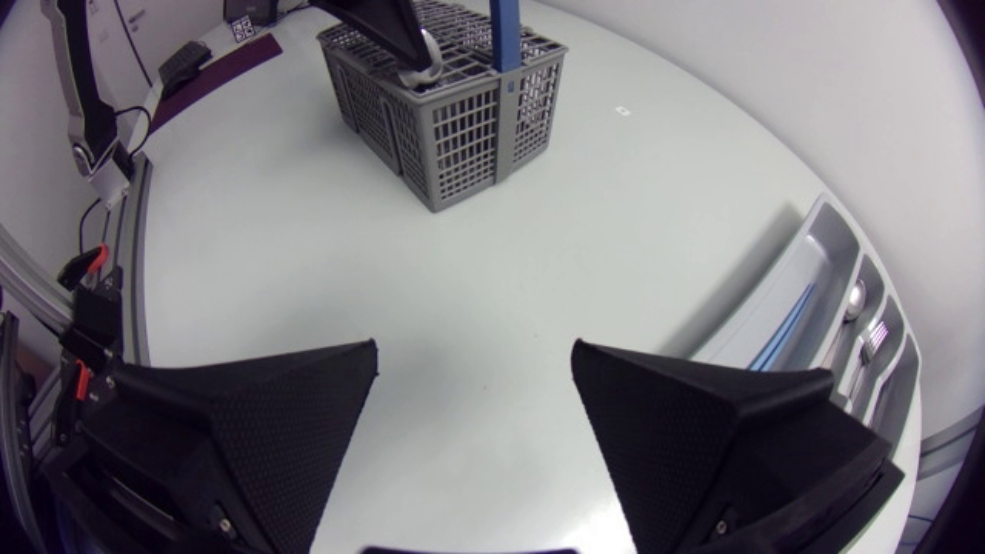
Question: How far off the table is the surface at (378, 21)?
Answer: 0.172 metres

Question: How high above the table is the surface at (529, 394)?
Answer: 0.000 metres

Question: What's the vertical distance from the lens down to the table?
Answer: 0.235 metres

